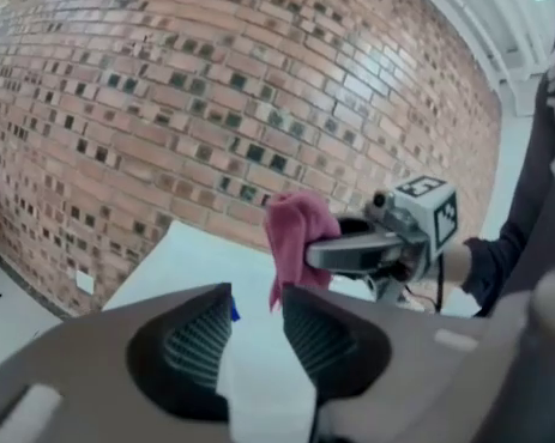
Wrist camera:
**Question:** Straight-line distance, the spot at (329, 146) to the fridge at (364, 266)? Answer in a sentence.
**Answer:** I don't see the fridge anywhere in the frame.

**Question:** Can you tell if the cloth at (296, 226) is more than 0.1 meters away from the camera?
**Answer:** Yes.

